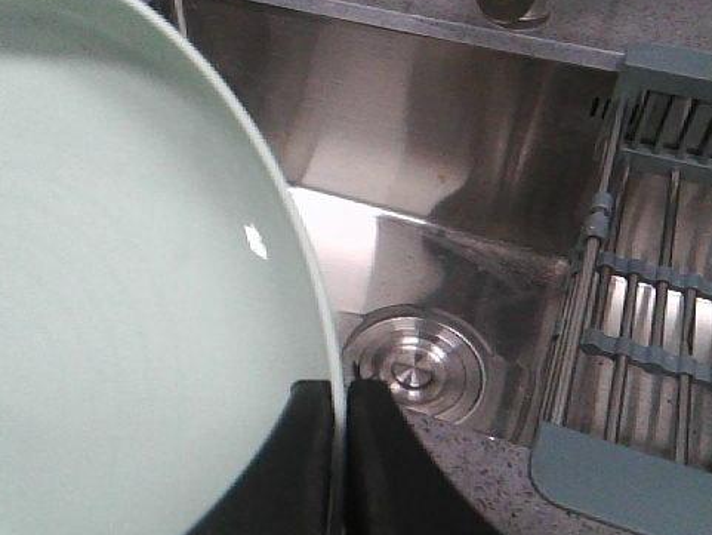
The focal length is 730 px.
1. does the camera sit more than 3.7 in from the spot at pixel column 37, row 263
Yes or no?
yes
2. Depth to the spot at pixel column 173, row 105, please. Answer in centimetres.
approx. 14.3 cm
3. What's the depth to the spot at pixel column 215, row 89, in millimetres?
approx. 123 mm
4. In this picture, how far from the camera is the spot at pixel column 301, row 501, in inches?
approx. 3.2 in
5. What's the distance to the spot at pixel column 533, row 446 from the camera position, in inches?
approx. 12.1 in
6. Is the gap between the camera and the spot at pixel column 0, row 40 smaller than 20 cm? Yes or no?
yes
